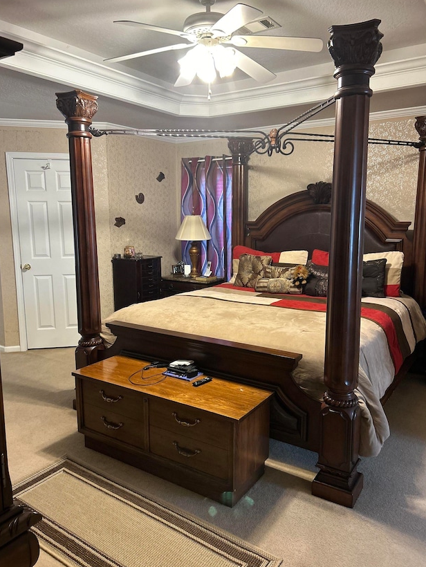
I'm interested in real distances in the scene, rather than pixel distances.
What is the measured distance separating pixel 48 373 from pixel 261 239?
106 inches

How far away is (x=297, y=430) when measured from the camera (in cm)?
257

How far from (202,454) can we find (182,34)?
2255mm

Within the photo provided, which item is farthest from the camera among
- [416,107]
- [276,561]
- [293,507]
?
[416,107]

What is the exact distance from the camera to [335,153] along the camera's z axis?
7.00 ft

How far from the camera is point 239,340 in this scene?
284 centimetres

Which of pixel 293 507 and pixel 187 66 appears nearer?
pixel 293 507

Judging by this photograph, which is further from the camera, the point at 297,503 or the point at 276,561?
the point at 297,503

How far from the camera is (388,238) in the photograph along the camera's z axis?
439 centimetres

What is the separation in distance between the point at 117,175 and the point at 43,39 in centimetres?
213

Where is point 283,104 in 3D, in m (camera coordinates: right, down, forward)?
(0.66, -1.69, 4.22)

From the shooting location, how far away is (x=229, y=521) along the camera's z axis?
86.2 inches

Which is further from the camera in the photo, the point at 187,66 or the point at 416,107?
the point at 416,107

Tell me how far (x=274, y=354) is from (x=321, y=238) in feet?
8.19

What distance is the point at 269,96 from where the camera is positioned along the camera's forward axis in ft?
14.0

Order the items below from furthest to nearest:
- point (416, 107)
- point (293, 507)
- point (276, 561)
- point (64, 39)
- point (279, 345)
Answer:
point (416, 107)
point (64, 39)
point (279, 345)
point (293, 507)
point (276, 561)

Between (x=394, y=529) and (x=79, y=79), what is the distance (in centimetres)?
367

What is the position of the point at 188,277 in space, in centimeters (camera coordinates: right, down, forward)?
(-30, -7, 550)

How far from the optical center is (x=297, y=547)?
202cm

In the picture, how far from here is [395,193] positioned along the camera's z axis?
175 inches

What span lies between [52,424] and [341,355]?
217 cm

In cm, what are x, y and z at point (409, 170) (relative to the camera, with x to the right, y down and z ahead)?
(191, -110, 435)

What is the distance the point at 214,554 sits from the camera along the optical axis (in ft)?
6.47
